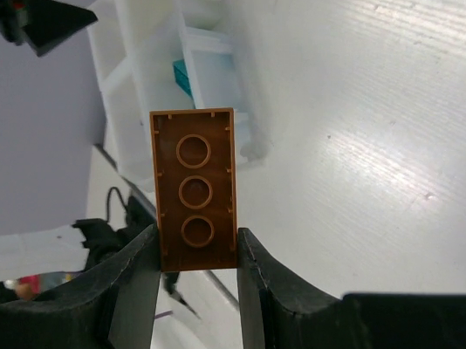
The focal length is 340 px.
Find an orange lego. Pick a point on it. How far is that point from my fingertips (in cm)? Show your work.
Where the fingertips would meet: at (199, 233), depth ≈ 14.9 cm
Orange lego: at (192, 140), depth ≈ 12.3 cm
Ahead = object depth - fingertip depth = 12.3 - 14.9 = -2.6 cm
Right of the fingertips ≈ -0.2 cm
Down from the fingertips ≈ -3.7 cm
Total distance = sqrt(ahead^2 + right^2 + down^2) = sqrt((-2.6)^2 + (-0.2)^2 + (-3.7)^2) = 4.5 cm
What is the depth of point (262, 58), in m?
0.397
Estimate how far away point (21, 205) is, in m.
0.795
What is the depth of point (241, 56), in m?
0.421
